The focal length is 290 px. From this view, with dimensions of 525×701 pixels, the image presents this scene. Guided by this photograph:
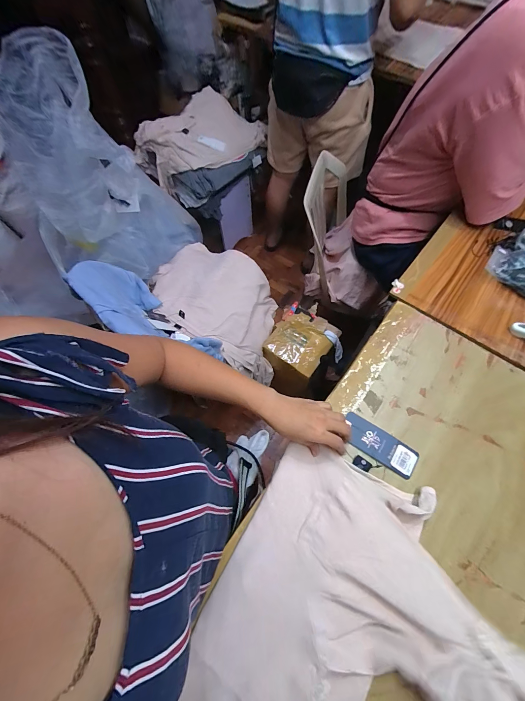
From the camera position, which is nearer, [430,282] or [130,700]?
[130,700]

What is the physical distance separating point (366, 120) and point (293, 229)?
63.7 centimetres

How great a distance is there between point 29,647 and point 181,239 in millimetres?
1158

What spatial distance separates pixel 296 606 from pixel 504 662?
0.218 m

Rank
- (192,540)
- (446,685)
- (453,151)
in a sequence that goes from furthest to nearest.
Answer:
1. (453,151)
2. (446,685)
3. (192,540)

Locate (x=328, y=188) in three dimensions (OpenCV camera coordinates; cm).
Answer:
(29.7, -72.8, 128.4)

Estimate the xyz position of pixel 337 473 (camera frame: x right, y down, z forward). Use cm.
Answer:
(10.9, 17.9, 41.6)

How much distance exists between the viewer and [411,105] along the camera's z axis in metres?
0.601

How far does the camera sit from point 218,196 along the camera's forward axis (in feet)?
4.455

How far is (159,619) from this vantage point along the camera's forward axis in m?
0.202

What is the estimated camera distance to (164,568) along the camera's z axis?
0.701ft

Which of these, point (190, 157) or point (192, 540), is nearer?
point (192, 540)

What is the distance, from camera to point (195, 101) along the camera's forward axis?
131.9 centimetres

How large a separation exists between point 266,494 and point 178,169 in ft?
4.540

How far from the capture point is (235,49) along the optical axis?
4.491 ft

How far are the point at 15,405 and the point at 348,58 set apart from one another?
1.242m

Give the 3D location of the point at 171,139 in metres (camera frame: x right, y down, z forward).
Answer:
(-0.401, -0.931, 1.262)

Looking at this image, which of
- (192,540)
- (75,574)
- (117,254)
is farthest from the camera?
(117,254)

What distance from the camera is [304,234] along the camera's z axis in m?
1.649

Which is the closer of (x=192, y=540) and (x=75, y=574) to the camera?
(x=75, y=574)

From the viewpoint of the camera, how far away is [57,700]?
15.1 cm

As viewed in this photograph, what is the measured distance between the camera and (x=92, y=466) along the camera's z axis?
0.193 metres

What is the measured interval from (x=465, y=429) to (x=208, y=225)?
1660 millimetres
